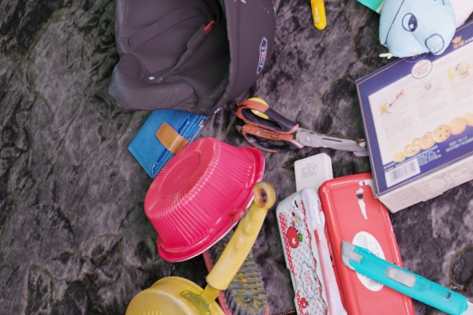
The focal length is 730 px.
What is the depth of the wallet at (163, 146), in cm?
111.3
